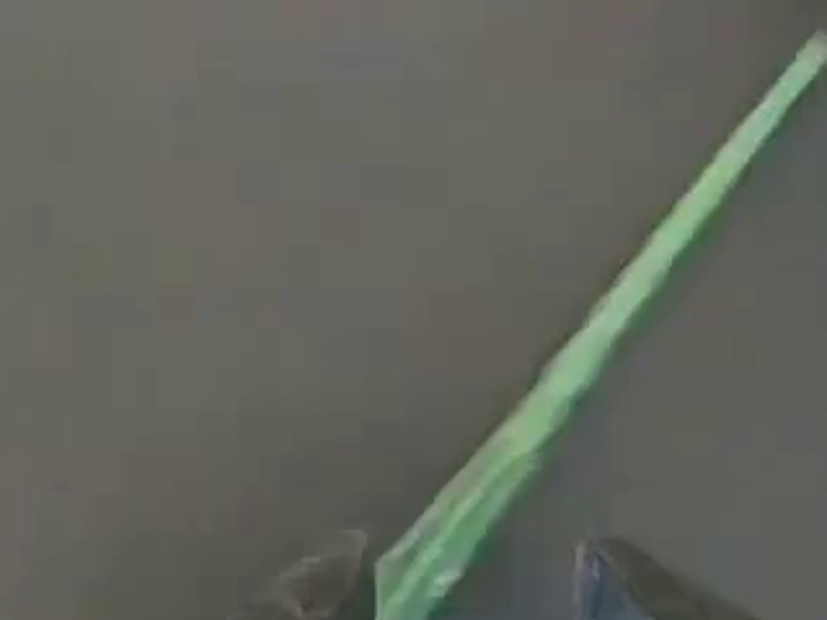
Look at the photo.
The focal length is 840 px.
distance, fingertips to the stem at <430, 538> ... 2 cm
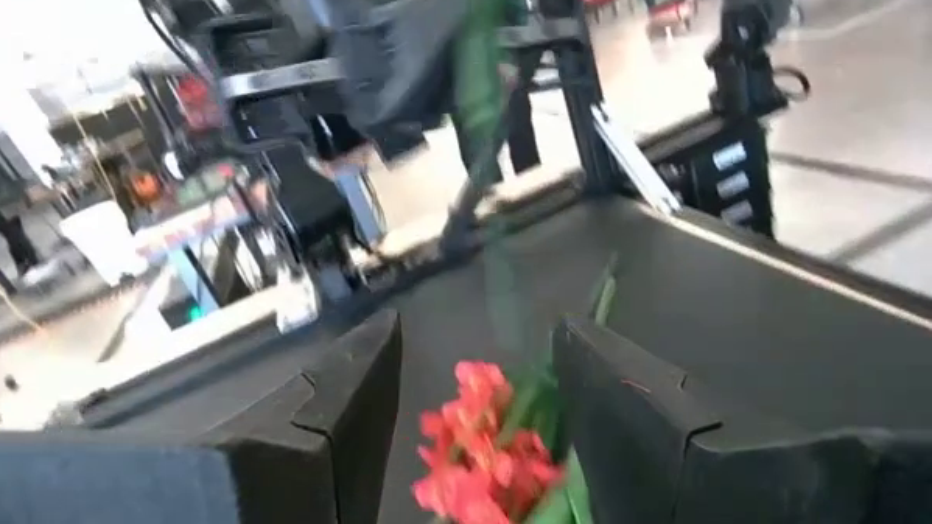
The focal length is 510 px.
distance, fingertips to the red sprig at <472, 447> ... 22 cm
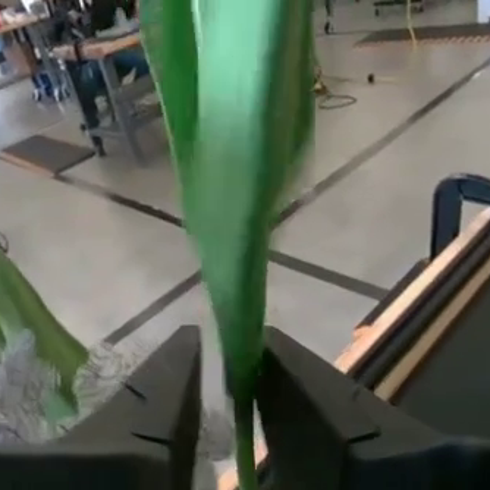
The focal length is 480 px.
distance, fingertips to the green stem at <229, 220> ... 4 cm
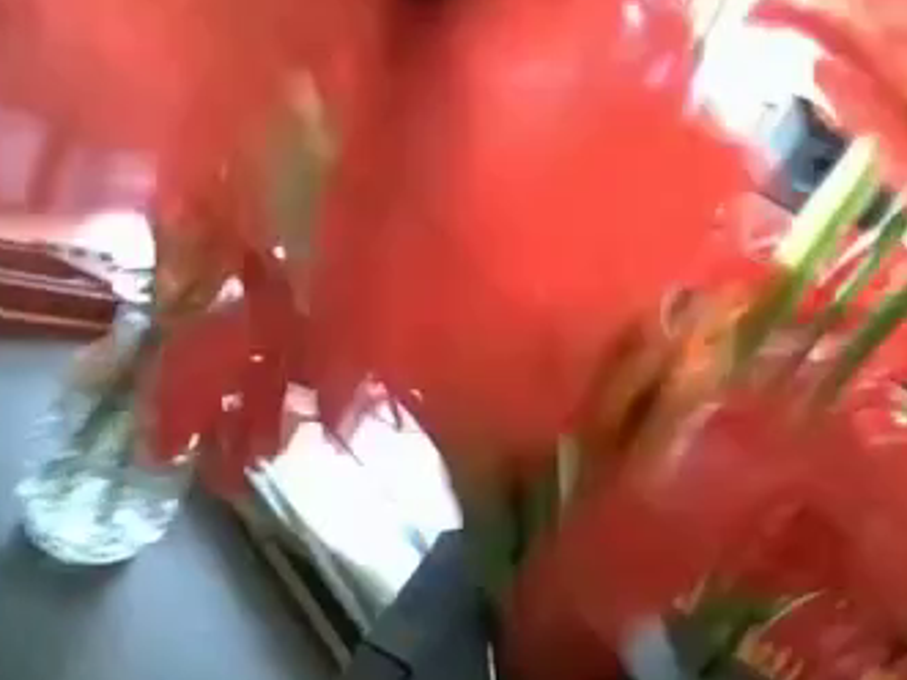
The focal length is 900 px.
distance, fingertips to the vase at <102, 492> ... 33 cm
